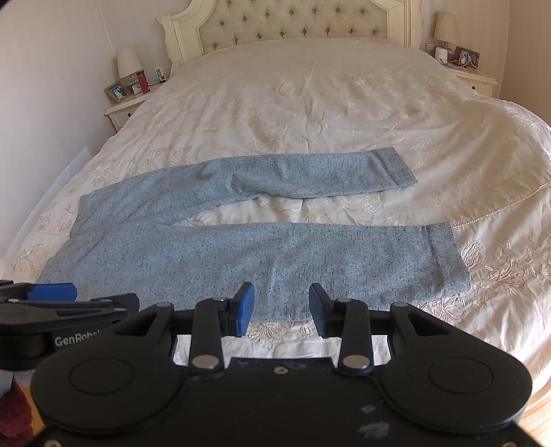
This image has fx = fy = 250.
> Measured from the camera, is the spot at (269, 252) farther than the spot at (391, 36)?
No.
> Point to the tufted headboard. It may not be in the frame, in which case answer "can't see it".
(293, 20)
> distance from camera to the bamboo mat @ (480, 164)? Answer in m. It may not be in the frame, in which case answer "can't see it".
can't see it
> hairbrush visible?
No.
